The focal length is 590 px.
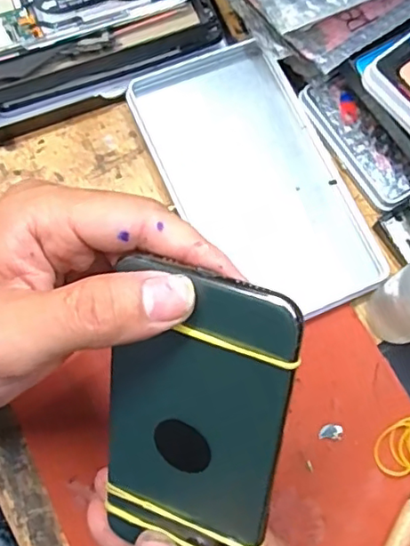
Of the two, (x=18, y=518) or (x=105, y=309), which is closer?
(x=105, y=309)

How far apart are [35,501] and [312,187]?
0.816ft

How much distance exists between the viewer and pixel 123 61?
38.1 cm

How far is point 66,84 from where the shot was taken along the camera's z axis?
0.380 metres

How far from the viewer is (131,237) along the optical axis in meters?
0.203

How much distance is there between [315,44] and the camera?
0.357m

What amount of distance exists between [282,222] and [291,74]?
101 millimetres

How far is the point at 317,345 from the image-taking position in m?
0.351

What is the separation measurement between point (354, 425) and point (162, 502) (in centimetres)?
13.9

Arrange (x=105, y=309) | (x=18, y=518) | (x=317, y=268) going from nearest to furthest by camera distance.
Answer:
(x=105, y=309) → (x=18, y=518) → (x=317, y=268)

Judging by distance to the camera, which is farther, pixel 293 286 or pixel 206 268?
pixel 293 286

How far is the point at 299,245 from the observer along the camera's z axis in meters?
0.367

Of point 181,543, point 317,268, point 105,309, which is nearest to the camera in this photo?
point 105,309

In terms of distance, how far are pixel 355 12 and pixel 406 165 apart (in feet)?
0.327

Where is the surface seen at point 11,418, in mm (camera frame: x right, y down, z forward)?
(-110, 82, 334)

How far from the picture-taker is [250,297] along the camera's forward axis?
19.2 cm

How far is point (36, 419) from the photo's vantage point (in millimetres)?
337

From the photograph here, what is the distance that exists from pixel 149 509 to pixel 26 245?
12.4cm

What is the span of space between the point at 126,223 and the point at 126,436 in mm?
93

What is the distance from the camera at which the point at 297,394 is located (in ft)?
1.123

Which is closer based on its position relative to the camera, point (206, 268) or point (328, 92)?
point (206, 268)

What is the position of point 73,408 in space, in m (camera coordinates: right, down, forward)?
(-0.075, 0.077, 0.335)

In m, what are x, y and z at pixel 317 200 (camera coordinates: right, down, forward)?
(0.072, -0.046, 0.376)
